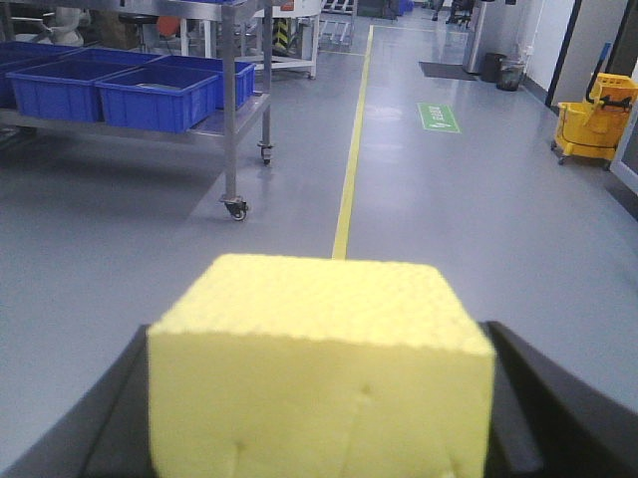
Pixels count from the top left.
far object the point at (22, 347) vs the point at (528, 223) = point at (528, 223)
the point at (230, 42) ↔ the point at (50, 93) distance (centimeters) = 74
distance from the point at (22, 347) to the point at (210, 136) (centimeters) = 97
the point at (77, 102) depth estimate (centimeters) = 191
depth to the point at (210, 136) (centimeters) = 195
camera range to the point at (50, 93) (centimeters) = 191
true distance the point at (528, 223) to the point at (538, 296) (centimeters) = 57
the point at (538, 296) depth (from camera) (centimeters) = 187
